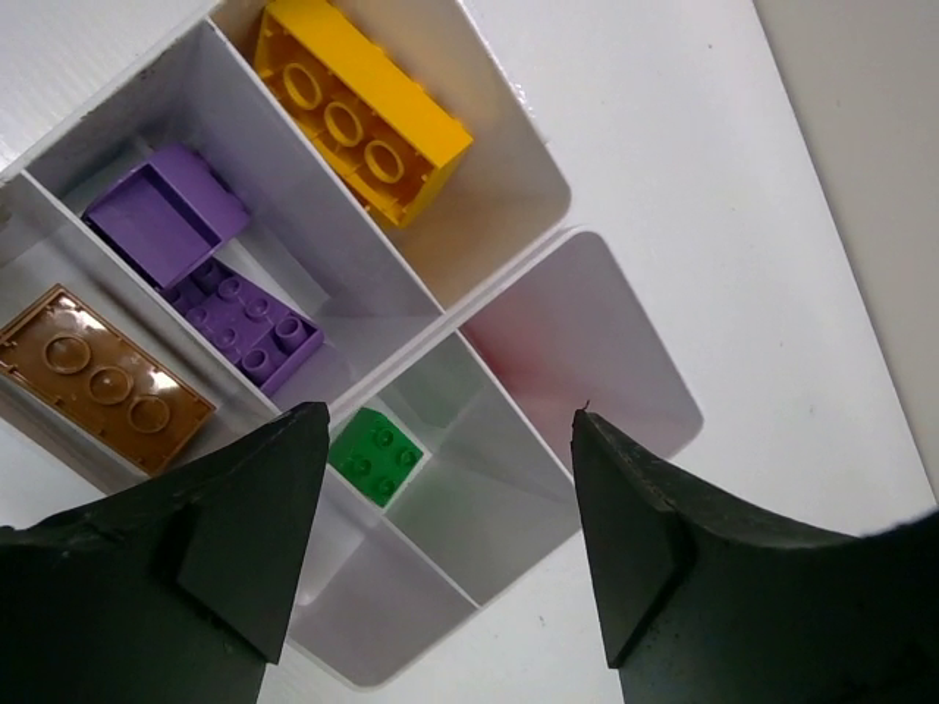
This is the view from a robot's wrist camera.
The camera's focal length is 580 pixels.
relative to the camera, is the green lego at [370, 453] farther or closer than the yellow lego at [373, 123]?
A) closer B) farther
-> B)
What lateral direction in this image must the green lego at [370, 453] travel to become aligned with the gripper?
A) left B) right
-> B)
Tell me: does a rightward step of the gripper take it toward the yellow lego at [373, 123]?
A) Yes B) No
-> B)
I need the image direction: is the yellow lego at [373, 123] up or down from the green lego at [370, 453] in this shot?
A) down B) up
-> B)
